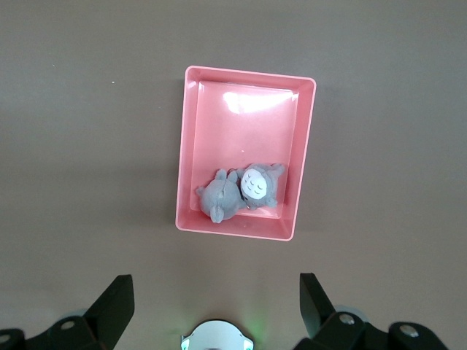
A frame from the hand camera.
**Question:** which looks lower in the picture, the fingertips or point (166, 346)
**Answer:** Point (166, 346)

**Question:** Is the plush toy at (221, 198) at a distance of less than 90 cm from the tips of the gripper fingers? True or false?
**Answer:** True

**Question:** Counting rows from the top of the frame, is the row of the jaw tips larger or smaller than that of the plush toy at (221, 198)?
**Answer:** Larger

